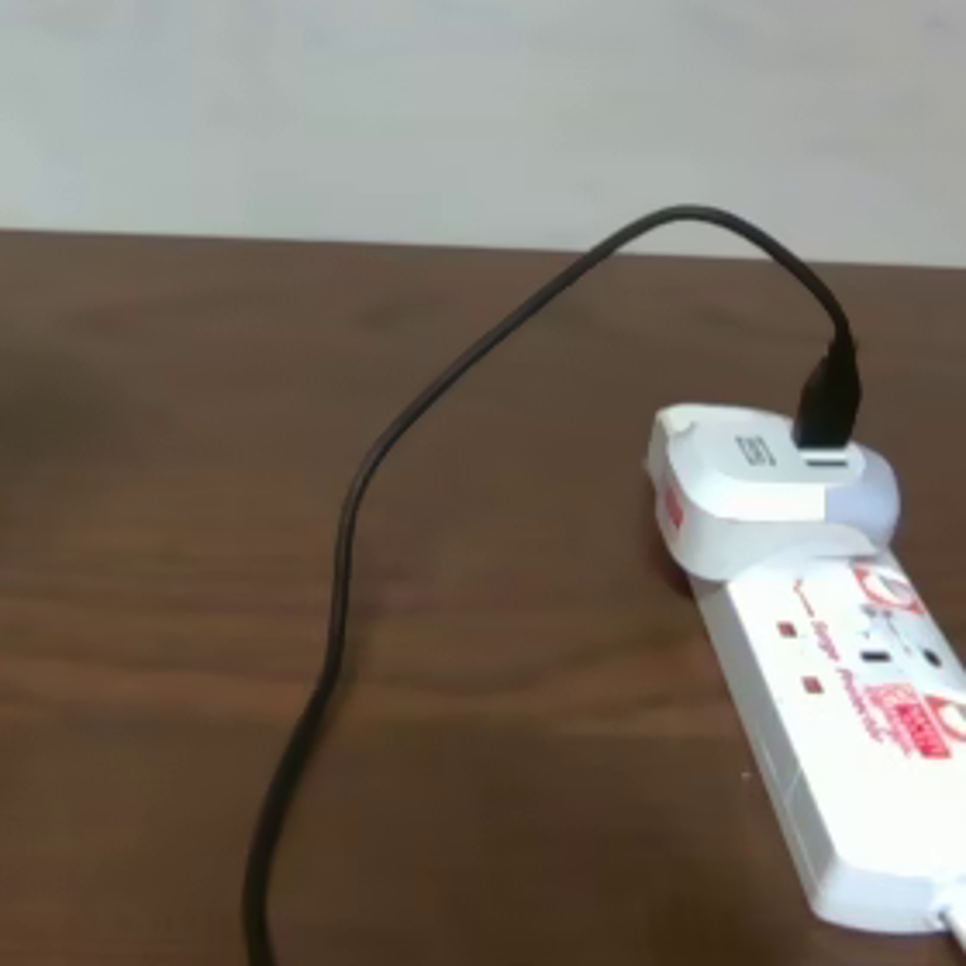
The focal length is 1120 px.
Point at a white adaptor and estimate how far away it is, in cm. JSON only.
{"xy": [878, 736], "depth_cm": 29.1}
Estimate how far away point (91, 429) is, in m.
0.456
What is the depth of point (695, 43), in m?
0.566
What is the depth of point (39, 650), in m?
0.348
